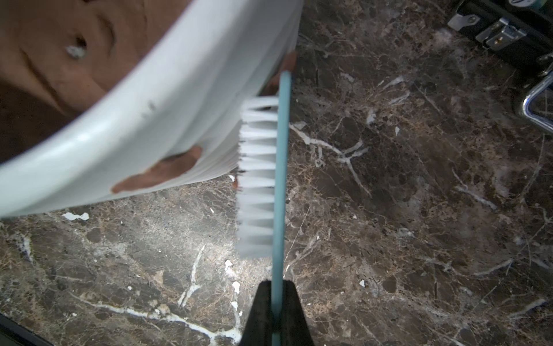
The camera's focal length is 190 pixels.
| the point at (349,257) z distance from camera | 21 cm. |
| closer: the point at (181,325) or the teal brush at (279,167) | The teal brush at (279,167). |
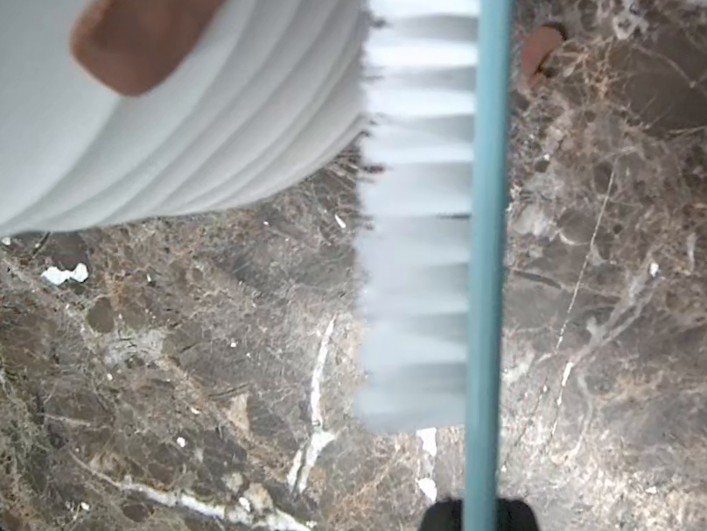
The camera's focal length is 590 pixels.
| the point at (320,427) z distance from camera | 26 cm. |
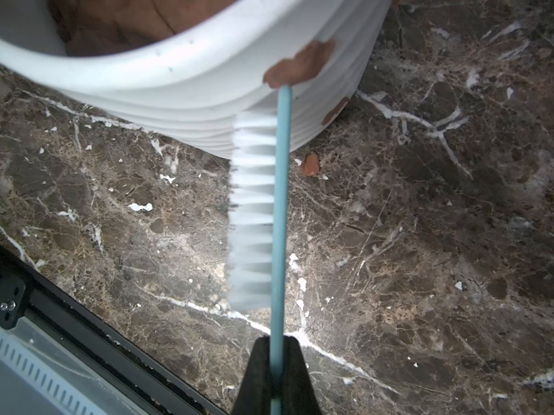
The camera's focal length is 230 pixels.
| the ribbed white ceramic pot at (177,89) z distance from camera | 7 cm. |
